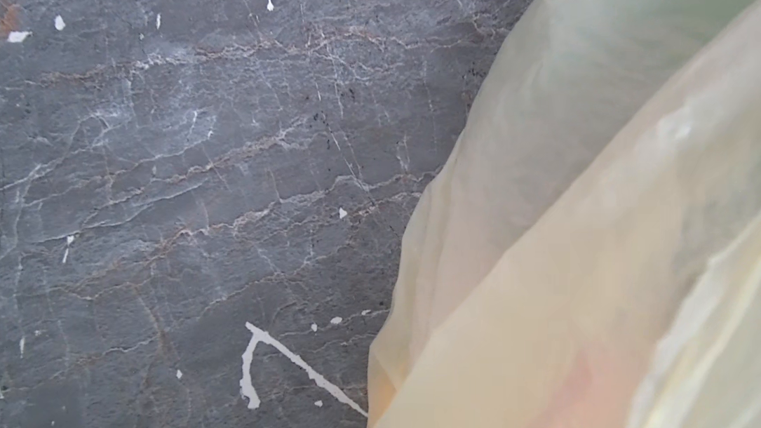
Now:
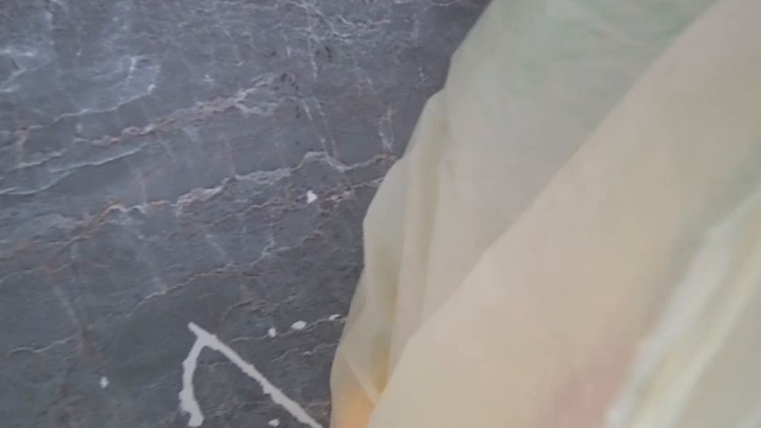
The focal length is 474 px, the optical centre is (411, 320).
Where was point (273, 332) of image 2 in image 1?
[315, 327]
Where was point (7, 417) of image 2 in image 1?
[103, 405]
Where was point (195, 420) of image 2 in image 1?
[253, 403]
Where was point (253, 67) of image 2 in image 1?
[291, 110]
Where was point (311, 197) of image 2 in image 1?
[342, 213]
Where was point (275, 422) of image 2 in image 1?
[319, 403]
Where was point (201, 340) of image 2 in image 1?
[256, 336]
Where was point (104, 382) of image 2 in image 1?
[179, 374]
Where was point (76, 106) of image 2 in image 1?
[151, 153]
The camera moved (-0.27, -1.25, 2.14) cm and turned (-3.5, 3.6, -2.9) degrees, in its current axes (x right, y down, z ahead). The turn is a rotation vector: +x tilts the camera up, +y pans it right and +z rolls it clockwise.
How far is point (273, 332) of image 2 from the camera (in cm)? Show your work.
In image 1: (315, 327)
Lens distortion: small
Corrected for the turn = (315, 327) rotated by (3.5, -3.6, 2.9) degrees = (284, 292)
Shift in y = 292 − 332 = -40 px
Pixels from centre = 292 − 320 = -28 px
Depth = (focal length × move down − pixels from centre × move ahead) / shift = (474 × (-1.25) − (-28) × 2.14) / (-40) = (-592.5 − (-59.92)) / (-40) = -532.58 / (-40) = 13.3 cm
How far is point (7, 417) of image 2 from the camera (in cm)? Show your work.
In image 1: (103, 405)
Lens distortion: small
Corrected for the turn = (103, 405) rotated by (3.5, -3.6, 2.9) degrees = (58, 362)
Shift in y = 362 − 417 = -55 px
Pixels from centre = 362 − 320 = 42 px
Depth = (focal length × move down − pixels from centre × move ahead) / shift = (474 × (-1.25) − 42 × 2.14) / (-55) = (-592.5 − 89.88) / (-55) = -682.38 / (-55) = 12.4 cm
